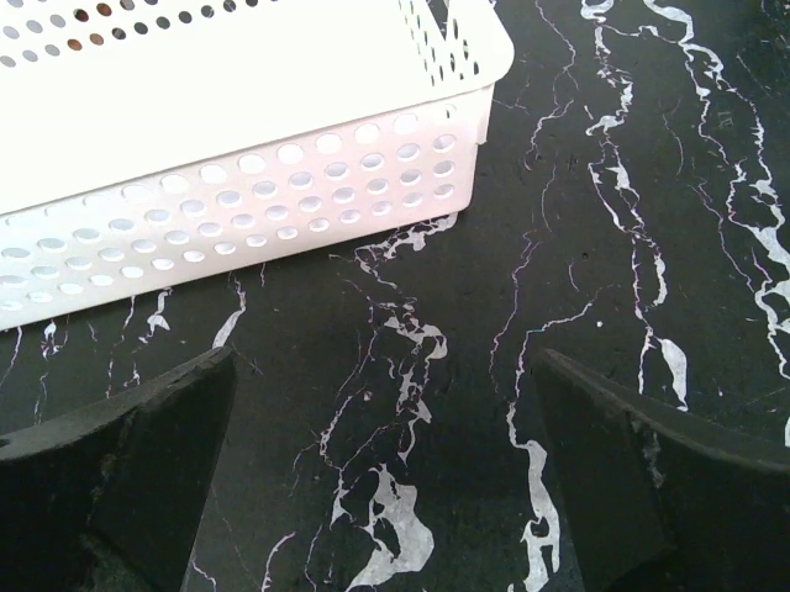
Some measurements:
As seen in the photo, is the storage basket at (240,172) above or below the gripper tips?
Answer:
The storage basket at (240,172) appears above the gripper tips in the photo.
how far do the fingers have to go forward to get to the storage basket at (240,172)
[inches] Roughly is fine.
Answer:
3in ahead.
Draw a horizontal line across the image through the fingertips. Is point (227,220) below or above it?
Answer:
In the image, point (227,220) is above the fingertips.
